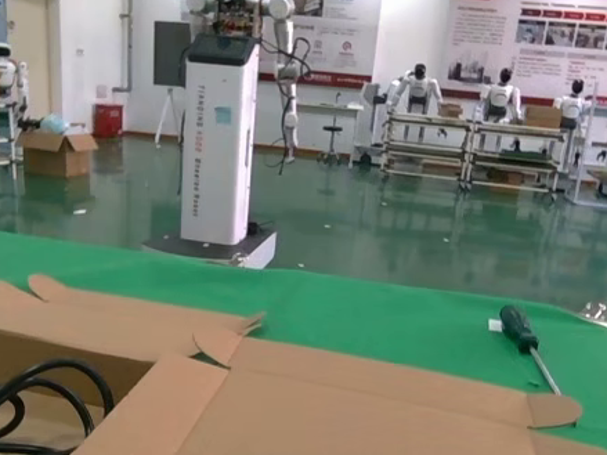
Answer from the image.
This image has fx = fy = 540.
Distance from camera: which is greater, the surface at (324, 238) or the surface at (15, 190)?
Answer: the surface at (15, 190)
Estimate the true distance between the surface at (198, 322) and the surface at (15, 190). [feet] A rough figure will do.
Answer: 15 ft
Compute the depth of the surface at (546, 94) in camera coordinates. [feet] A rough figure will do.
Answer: 20 ft
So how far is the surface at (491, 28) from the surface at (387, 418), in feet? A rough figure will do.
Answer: 22 ft
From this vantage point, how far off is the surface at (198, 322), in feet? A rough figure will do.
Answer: 2 ft
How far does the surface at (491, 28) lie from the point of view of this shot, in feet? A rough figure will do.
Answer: 20 ft
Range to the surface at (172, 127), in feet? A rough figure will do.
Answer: 23 ft
